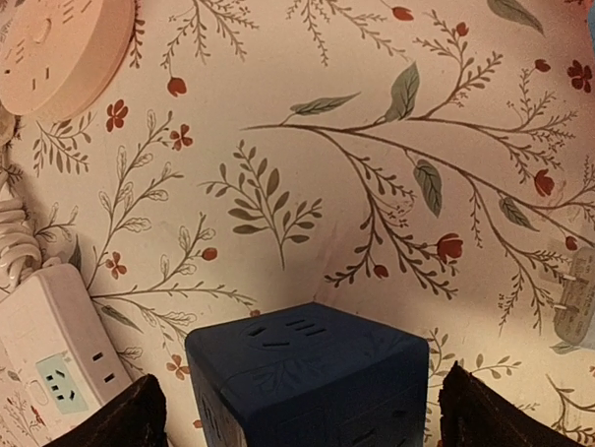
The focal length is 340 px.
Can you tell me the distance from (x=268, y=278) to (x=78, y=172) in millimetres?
125

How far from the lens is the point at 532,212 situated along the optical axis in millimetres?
120

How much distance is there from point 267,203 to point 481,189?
3.55 inches

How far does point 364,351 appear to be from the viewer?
0.085m

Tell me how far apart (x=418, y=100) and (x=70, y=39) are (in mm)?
171

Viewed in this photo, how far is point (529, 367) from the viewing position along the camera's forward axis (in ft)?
0.403

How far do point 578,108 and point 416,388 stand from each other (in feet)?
0.467

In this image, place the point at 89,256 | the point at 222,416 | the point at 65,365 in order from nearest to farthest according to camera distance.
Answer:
the point at 222,416, the point at 65,365, the point at 89,256

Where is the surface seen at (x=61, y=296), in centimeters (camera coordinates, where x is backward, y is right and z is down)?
(-14.0, -12.1, 3.7)

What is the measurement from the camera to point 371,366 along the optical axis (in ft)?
0.251

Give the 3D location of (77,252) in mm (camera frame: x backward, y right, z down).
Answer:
(-164, -126, 17)

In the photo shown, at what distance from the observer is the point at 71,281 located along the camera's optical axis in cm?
15.1

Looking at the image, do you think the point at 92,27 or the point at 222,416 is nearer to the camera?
the point at 222,416

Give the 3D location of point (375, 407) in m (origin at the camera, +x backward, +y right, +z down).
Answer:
(-0.077, 0.020, 0.048)

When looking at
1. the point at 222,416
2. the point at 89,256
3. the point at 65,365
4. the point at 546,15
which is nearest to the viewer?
the point at 222,416

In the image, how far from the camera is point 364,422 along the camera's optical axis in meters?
0.075

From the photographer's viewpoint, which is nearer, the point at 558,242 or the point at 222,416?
the point at 222,416

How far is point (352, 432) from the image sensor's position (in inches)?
2.89

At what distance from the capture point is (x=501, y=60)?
0.118 m

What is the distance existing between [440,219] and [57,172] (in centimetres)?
20.7

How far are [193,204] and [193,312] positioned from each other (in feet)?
0.168

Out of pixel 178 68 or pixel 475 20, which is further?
pixel 178 68

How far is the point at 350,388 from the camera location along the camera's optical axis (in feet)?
0.241
